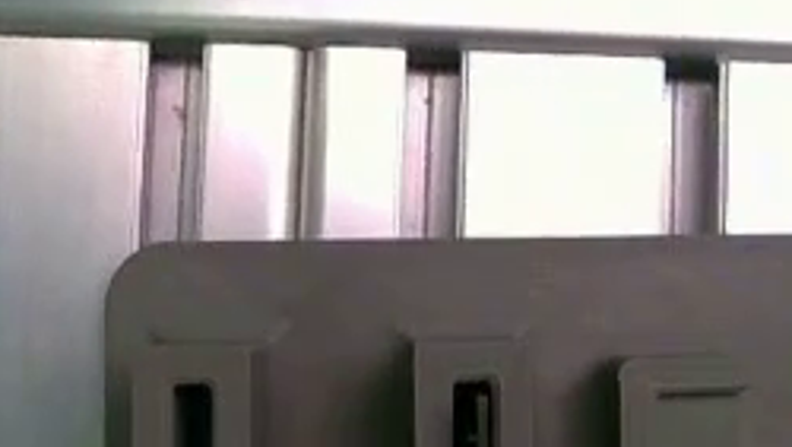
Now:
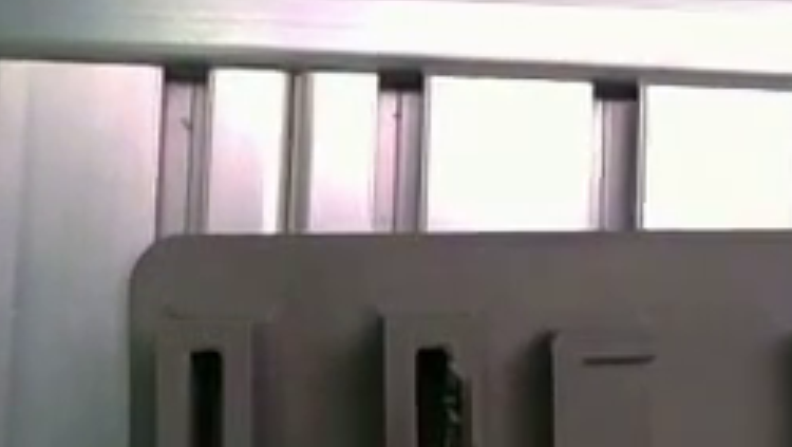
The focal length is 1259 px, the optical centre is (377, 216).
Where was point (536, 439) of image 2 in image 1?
out of view
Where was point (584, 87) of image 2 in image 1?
[653, 64]
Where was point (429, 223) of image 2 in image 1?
[467, 227]
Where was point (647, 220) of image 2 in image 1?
[730, 223]
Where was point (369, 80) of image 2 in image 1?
[395, 57]
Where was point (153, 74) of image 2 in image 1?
[139, 51]
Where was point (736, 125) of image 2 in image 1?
out of view
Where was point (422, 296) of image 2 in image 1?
[459, 315]
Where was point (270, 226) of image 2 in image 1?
[276, 231]
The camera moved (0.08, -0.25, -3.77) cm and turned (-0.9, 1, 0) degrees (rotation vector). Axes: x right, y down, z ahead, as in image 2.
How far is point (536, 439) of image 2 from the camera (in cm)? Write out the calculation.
Same point in image 1: out of view, so can't triangulate
Estimated depth ≈ 21.8 cm
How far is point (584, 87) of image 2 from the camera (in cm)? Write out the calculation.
Same point in image 1: (653, 64)
Lens distortion: small
Without the rotation = (653, 64) rotated by (0.9, -1, 0) degrees = (631, 44)
Parallax in x = 631 - 584 = 47 px
Pixels from centre = 631 - 377 = 254 px
Depth = (focal length × move right - pixels from centre × move ahead) / parallax = (1259 × 0.08 - 254 × (-3.77)) / 47 = (100.72 - (-957.58)) / 47 = 1058.3 / 47 = 22.5 cm
